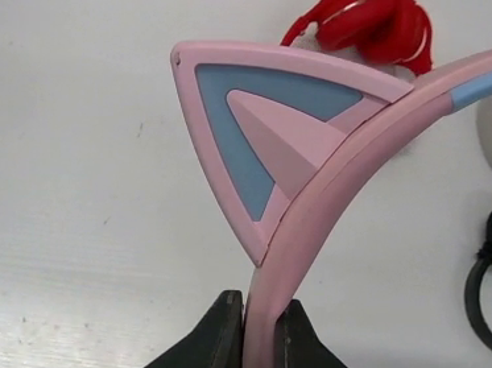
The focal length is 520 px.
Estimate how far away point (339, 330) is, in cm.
50.3
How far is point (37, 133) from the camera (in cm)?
49.1
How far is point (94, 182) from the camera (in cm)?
49.0
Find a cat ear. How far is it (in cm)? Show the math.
Position in the image: (269, 110)
Edge pixels: (182, 43), (321, 164)
Size in the image = sqrt((321 - 182)^2 + (164 - 43)^2) = 184 px
Actual size ≈ 3.9 cm
Depth = focal length * actual size / size in the image = 520 * 3.9 / 184 = 11.0 cm
